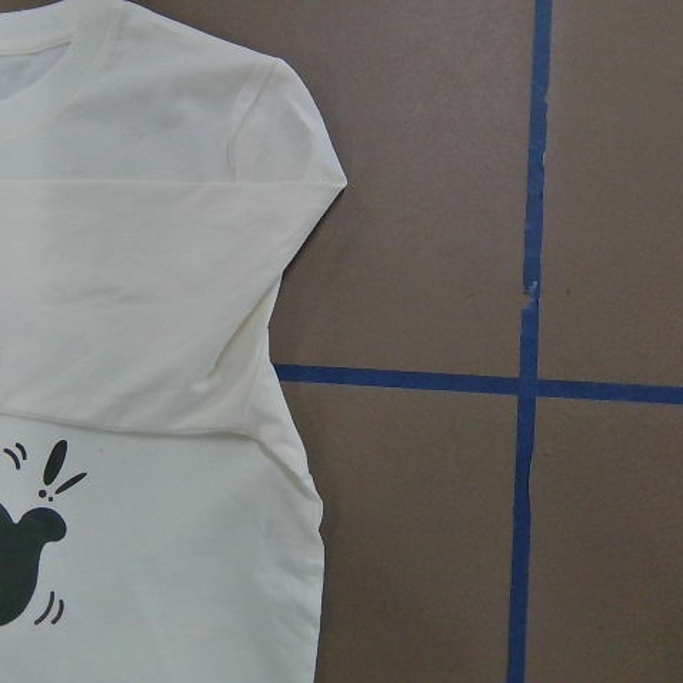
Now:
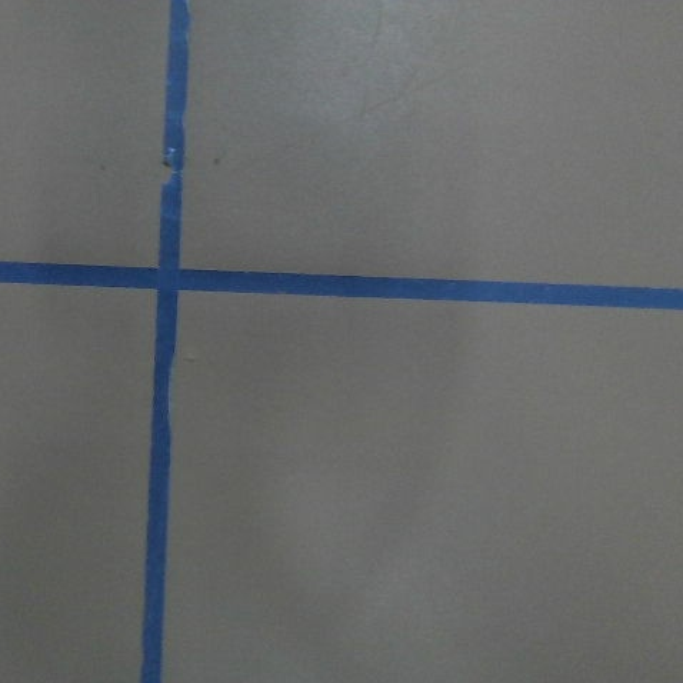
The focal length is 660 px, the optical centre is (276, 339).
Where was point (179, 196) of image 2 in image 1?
[536, 319]
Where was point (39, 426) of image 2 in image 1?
[419, 506]
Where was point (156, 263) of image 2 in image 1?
[517, 374]
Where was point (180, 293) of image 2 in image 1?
[538, 399]
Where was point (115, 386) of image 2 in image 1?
[483, 475]
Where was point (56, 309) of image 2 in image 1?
[434, 410]
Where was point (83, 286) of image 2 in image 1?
[456, 391]
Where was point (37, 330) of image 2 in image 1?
[418, 427]
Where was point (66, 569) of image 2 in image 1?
[442, 628]
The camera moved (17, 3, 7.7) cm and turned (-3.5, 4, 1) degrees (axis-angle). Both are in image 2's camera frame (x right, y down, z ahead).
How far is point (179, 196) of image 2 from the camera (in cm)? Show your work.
In image 1: (536, 319)
Lens distortion: small
With the camera's turn undone = (536, 319) rotated by (3.5, -4, -1) degrees = (484, 275)
Shift in x = 484 - 179 = 305 px
Pixels from centre = 484 - 276 = 208 px
Depth = (focal length × move right - pixels from centre × move ahead) / shift = (660 × 17 - 208 × 7.7) / 305 = (11220 - 1601.6) / 305 = 9618.4 / 305 = 31.5 cm
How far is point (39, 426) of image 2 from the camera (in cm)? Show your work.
In image 1: (419, 506)
Lens distortion: small
With the camera's turn undone = (419, 506) rotated by (3.5, -4, -1) degrees = (372, 460)
Shift in x = 372 - 39 = 333 px
Pixels from centre = 372 - 276 = 96 px
Depth = (focal length × move right - pixels from centre × move ahead) / shift = (660 × 17 - 96 × 7.7) / 333 = (11220 - 739.2) / 333 = 10480.8 / 333 = 31.5 cm
